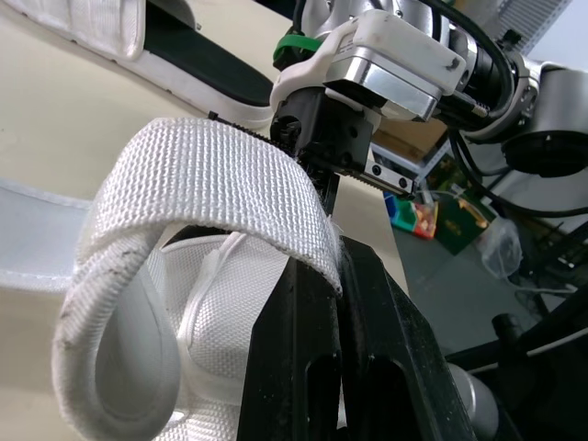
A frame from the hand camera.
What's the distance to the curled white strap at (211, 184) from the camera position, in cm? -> Looks like 6.3 cm.
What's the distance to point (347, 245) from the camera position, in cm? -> Looks like 8.1 cm.
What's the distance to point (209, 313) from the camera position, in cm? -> Looks like 11.3 cm.
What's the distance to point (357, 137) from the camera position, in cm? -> Looks like 18.0 cm.
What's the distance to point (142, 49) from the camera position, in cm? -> Looks like 28.3 cm.
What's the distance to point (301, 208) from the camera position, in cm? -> Looks like 7.1 cm.
